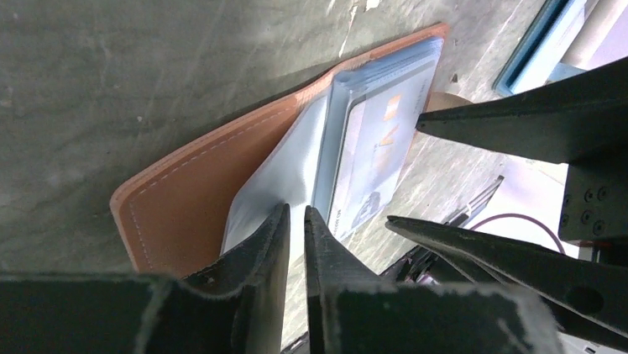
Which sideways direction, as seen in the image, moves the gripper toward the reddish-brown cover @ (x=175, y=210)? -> left
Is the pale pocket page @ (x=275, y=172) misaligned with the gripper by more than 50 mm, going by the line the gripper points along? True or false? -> false
